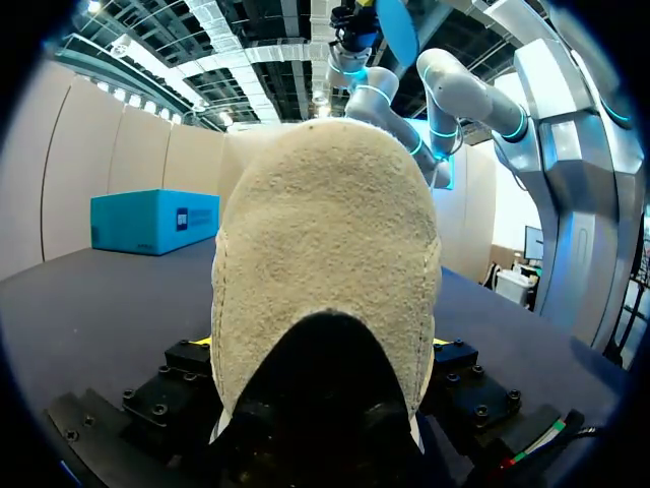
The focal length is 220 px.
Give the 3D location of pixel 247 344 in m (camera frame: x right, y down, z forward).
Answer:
(-0.020, 0.025, 0.050)

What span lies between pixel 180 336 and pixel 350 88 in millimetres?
631

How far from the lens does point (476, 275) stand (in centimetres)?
240.0

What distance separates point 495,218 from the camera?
2.335 meters

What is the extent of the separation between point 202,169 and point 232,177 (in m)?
0.406

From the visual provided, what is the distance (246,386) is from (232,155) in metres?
2.880

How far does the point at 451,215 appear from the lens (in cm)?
210.5

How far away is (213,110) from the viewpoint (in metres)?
4.459

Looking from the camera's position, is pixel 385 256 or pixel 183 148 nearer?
pixel 385 256

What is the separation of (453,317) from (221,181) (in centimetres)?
281.2

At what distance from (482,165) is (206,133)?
3588 mm

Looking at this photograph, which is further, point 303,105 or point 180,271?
point 303,105

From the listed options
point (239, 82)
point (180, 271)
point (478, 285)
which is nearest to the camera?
point (180, 271)

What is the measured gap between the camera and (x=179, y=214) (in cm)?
43.0

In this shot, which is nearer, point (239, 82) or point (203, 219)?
point (203, 219)

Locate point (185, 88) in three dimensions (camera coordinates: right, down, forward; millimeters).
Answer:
(-3389, -3933, 3333)

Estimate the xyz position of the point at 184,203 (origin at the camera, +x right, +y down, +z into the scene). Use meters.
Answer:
(-0.348, -0.113, 0.450)

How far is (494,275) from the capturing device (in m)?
2.070

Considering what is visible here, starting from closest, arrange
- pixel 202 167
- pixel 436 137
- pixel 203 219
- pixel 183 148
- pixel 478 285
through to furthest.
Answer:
pixel 478 285, pixel 436 137, pixel 203 219, pixel 183 148, pixel 202 167

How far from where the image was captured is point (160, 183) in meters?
1.834

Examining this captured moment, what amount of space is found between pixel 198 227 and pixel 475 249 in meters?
2.939

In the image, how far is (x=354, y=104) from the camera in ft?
1.420

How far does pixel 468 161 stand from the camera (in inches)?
80.11
